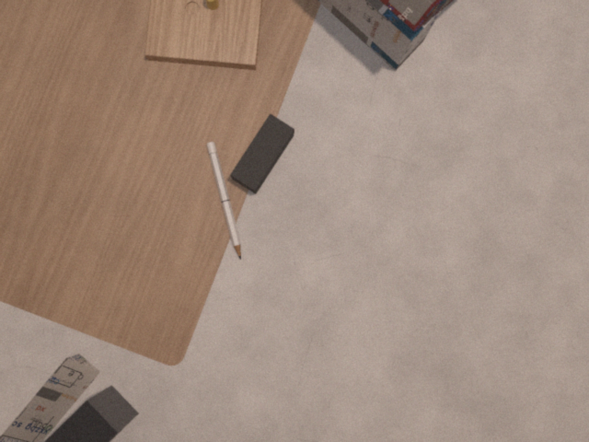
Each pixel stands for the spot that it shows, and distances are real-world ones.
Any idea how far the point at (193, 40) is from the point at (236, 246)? 8 inches
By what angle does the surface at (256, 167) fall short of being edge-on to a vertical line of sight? 90 degrees
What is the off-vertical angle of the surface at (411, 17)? 45 degrees
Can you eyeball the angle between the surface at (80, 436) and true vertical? 90 degrees
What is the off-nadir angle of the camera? 4 degrees
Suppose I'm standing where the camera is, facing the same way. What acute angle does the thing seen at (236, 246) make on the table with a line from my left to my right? 75 degrees
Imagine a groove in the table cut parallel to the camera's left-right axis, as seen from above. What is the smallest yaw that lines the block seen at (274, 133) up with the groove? 57 degrees
